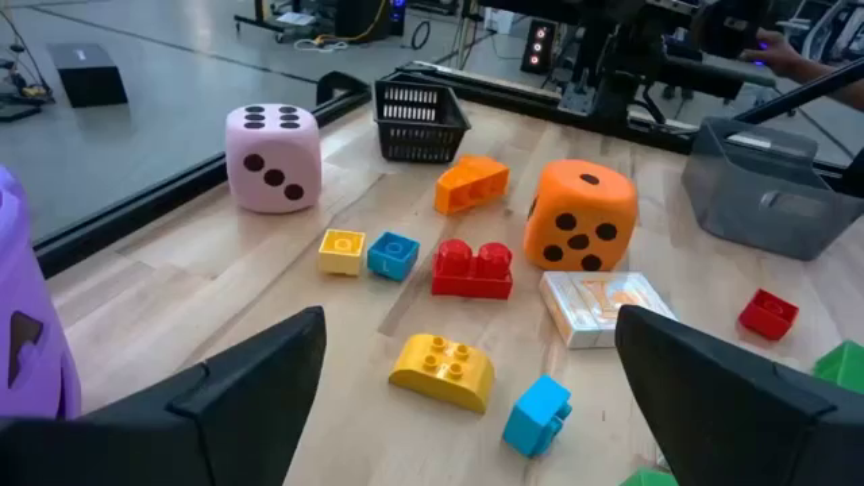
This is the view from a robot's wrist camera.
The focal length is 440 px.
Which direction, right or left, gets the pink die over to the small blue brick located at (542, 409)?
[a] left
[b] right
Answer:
[b] right
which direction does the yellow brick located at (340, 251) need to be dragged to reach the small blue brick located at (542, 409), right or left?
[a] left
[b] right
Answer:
[b] right
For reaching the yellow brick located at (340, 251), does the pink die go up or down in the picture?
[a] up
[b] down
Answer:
[b] down
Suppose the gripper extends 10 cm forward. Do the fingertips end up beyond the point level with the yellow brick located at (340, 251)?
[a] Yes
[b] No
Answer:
[b] No
